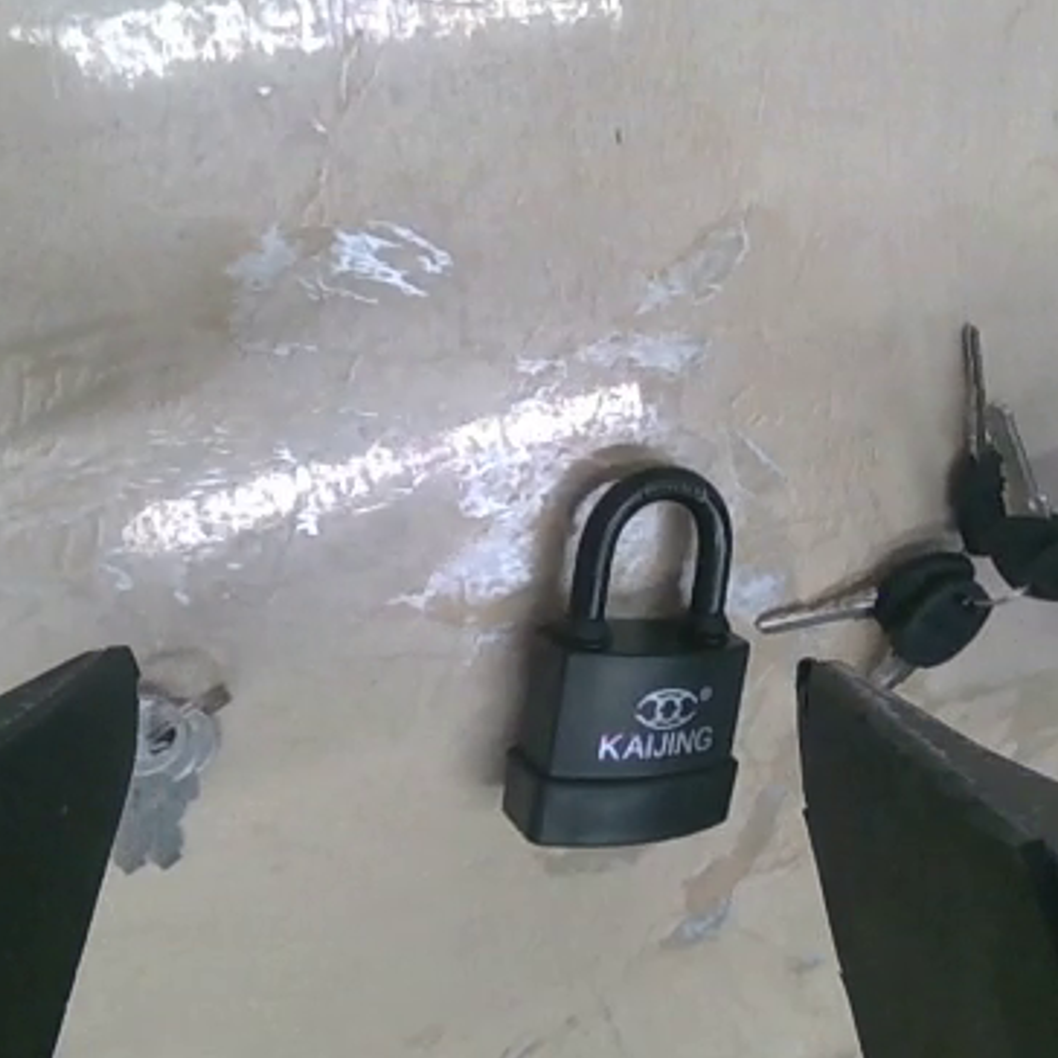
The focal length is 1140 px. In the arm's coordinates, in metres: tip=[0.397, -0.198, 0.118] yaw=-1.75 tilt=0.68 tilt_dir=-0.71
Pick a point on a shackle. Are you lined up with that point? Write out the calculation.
Shackle: at (632, 495)
Going straight down, the gripper lands at: (295, 485)
Gap right in the picture ≈ 0.074 m
Gap up in the picture ≈ -0.007 m
Picture right, in the arm's axes = (cos(yaw), sin(yaw)) = (cos(-1.75), sin(-1.75)) = (-0.178, -0.984)
Picture up, in the arm's axes = (-sin(yaw), cos(yaw)) = (0.984, -0.178)
Move = gap right * picture right + gap up * picture up = 0.074 * (-0.178, -0.984) + (-0.007) * (0.984, -0.178) = (-0.020, -0.072) m
Goal = tip + move = (0.397, -0.198) + (-0.020, -0.072) = (0.377, -0.270) m
Distance to move = sqrt((-0.020)^2 + (-0.072)^2) = 0.075 m
Lined up (within 0.02 m)? 0.075 >= 0.02, so no
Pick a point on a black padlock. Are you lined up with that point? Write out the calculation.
Black padlock: at (617, 760)
Going straight down, the gripper lands at: (295, 485)
Gap right in the picture ≈ 0.067 m
Gap up in the picture ≈ -0.066 m
Picture right, in the arm's axes = (cos(yaw), sin(yaw)) = (cos(-1.75), sin(-1.75)) = (-0.178, -0.984)
Picture up, in the arm's axes = (-sin(yaw), cos(yaw)) = (0.984, -0.178)
Move = gap right * picture right + gap up * picture up = 0.067 * (-0.178, -0.984) + (-0.066) * (0.984, -0.178) = (-0.077, -0.054) m
Goal = tip + move = (0.397, -0.198) + (-0.077, -0.054) = (0.320, -0.252) m
Distance to move = sqrt((-0.077)^2 + (-0.054)^2) = 0.094 m
Lined up (within 0.02 m)? 0.094 >= 0.02, so no
